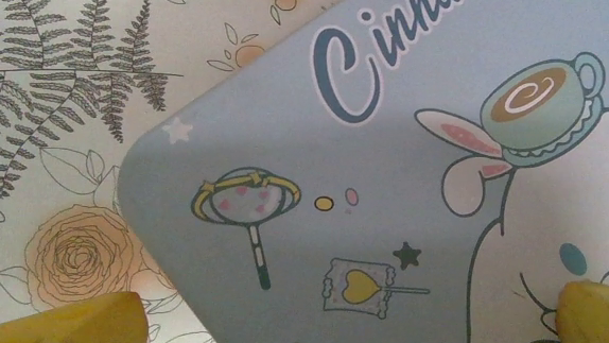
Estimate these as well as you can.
Q: How much more must the gripper move forward for its fingers to be level with the fern-print cloth at pixel (135, 3)? In millimeters, please. Roughly is fine.
A: 111
Q: Estimate how far the fern-print cloth at pixel (135, 3) sits to the left or right of the gripper tips. In millimeters, please. Roughly is fine.
A: 89 left
Q: In the gripper's frame, where vertically is the fern-print cloth at pixel (135, 3) compared with the gripper's line of pointing? In millimeters, please. Roughly is fine.
A: 55 up
